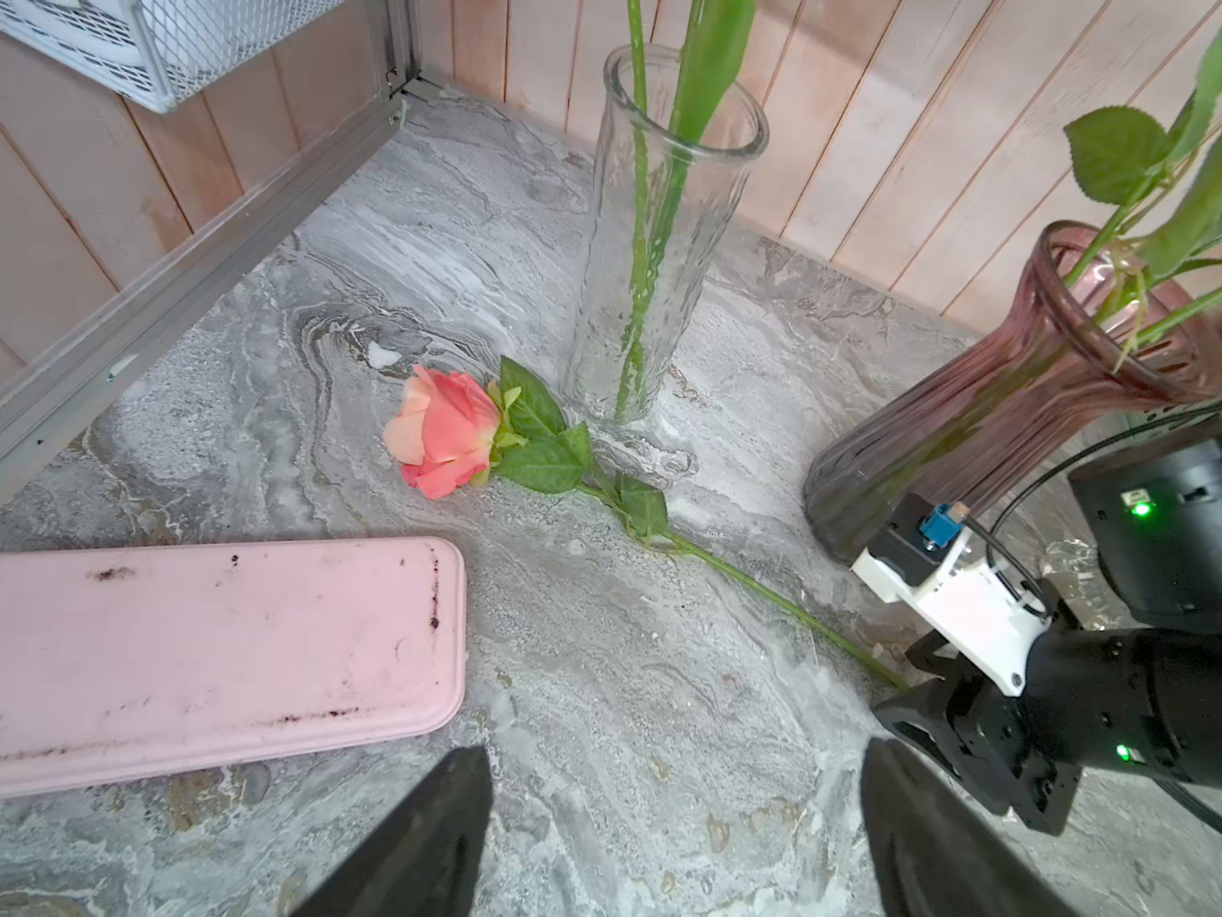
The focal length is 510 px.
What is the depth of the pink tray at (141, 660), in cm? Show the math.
Physical size ≈ 9.1 cm
Edges: (202, 546), (214, 766)
Size in pixels = √((214 − 202)² + (766 − 546)²) = 220 px
Distance = focal length × physical size ÷ size in pixels = 510 × 9.1 ÷ 220 = 21.1 cm
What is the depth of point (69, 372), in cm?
28.6
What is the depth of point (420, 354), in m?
0.354
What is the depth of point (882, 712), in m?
0.299
